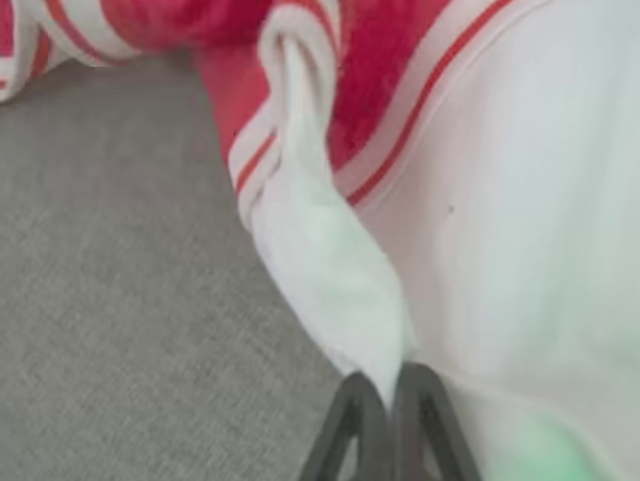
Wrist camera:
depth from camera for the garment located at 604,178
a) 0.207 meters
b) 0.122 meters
b
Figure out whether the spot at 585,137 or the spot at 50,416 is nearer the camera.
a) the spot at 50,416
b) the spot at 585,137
b
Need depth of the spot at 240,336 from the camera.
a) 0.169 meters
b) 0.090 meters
a
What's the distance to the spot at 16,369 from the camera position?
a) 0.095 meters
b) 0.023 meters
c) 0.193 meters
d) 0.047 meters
c
